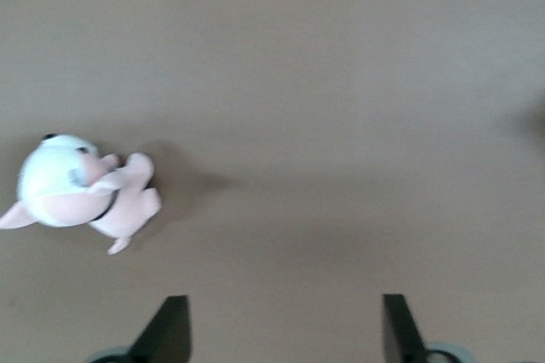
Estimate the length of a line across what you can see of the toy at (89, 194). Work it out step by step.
Physical size ≈ 18.8 cm
Edges: (19, 178), (158, 210)
Size in pixels = sqrt((158 - 19)^2 + (210 - 178)^2) = 143 px
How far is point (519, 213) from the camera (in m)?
0.568
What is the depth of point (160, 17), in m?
0.664
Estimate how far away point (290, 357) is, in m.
0.654
